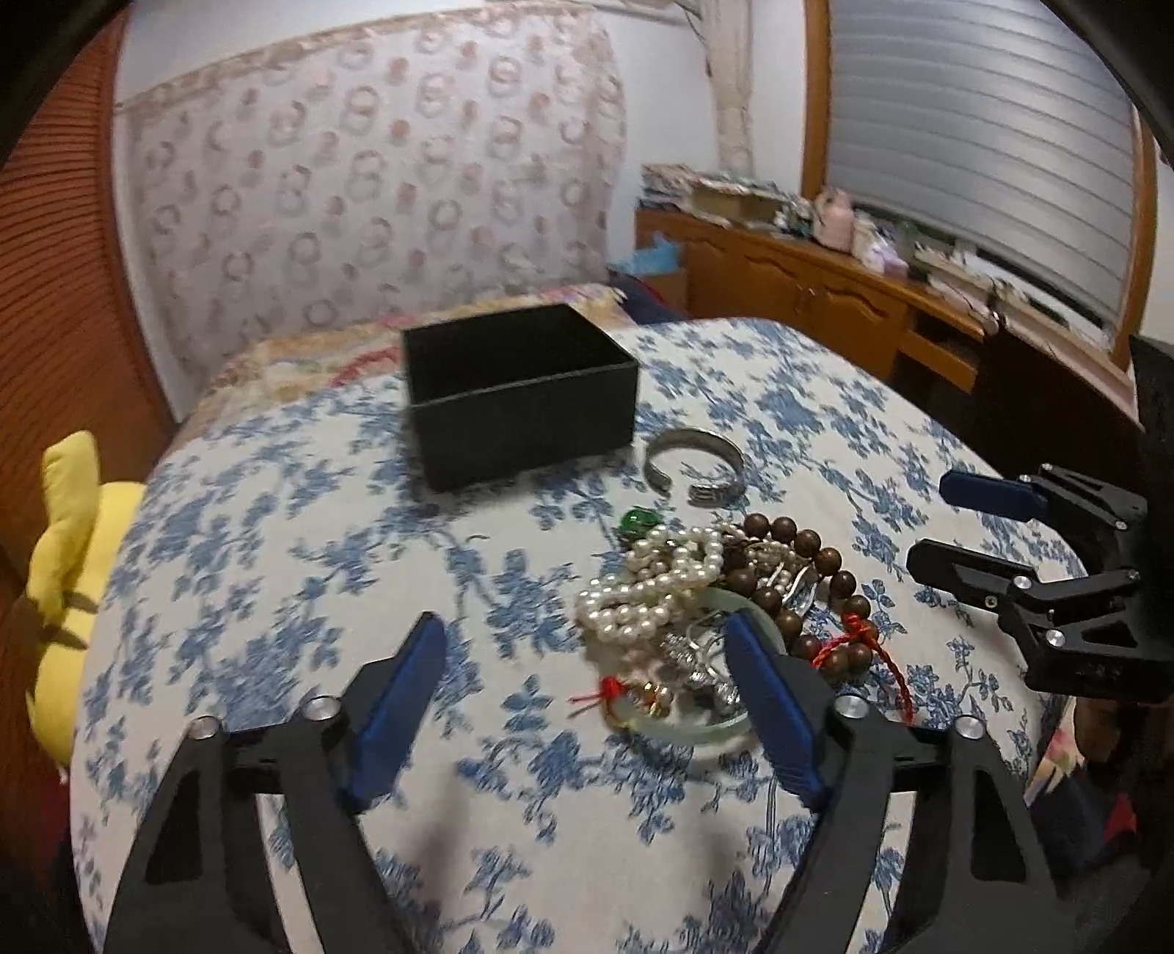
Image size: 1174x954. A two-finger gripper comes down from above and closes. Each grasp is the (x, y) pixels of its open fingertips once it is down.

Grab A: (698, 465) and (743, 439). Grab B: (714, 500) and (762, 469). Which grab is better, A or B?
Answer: A

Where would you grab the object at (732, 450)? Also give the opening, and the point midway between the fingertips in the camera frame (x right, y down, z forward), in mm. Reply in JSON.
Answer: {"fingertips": [[690, 462], [745, 440]], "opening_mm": 49, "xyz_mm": [84, -31, 275]}

